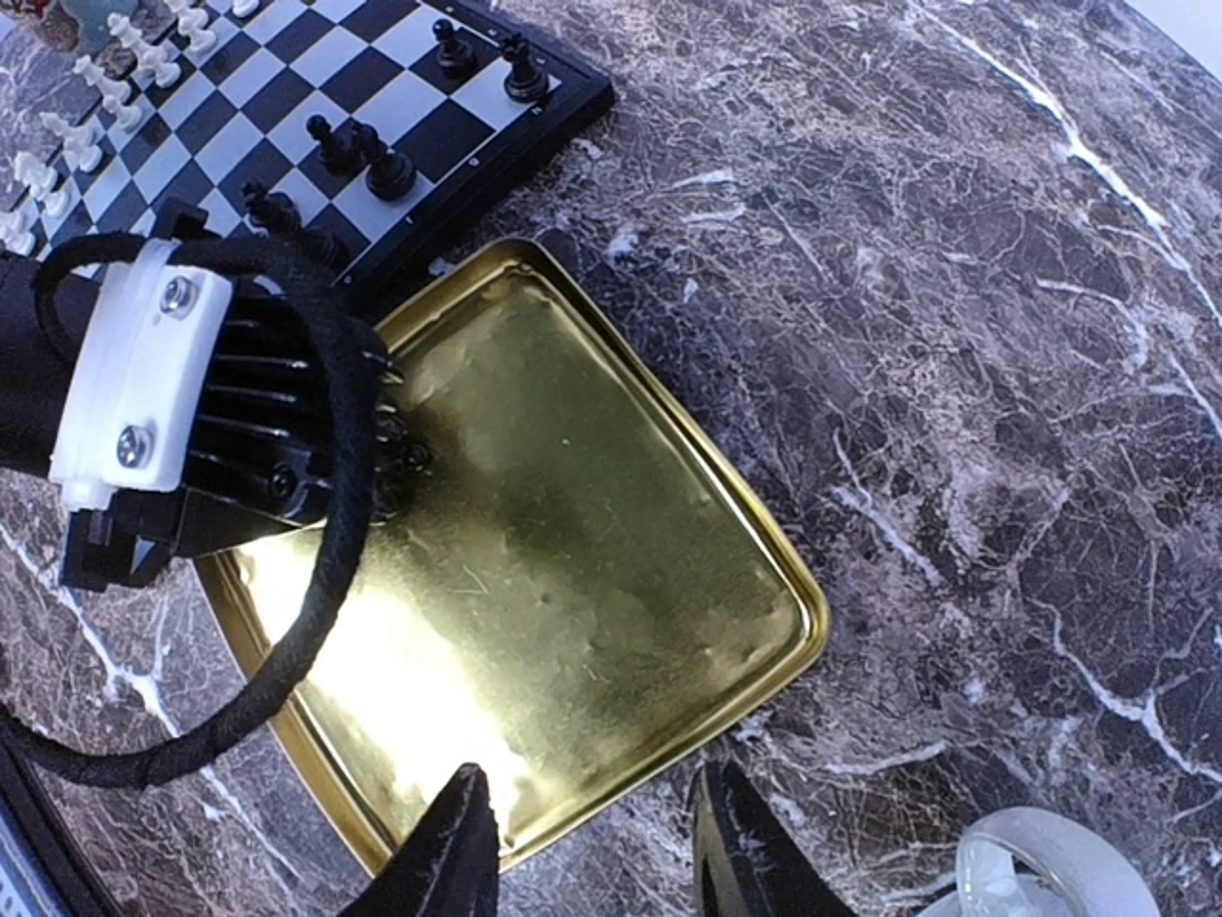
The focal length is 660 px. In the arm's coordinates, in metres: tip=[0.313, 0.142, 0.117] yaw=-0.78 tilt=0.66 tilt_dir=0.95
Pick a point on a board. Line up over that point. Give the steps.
Board: pixel (411, 134)
Spot straight below the gripper: (638, 693)
Error right in the picture ≈ -0.084 m
Error up in the picture ≈ 0.204 m
Picture right, in the arm's axes = (cos(yaw), sin(yaw)) = (cos(-0.78), sin(-0.78)) = (0.711, -0.703)
Picture up, in the arm's axes = (-sin(yaw), cos(yaw)) = (0.703, 0.711)
Move = error right × picture right + error up × picture up = -0.084 × (0.711, -0.703) + 0.204 × (0.703, 0.711) = (0.084, 0.204) m
Goal = tip + move = (0.313, 0.142) + (0.084, 0.204) = (0.397, 0.346) m
Distance to move = √(0.084² + 0.204²) = 0.221 m
Lined up to begin with (within 0.02 m)? 0.221 ≥ 0.02, so no
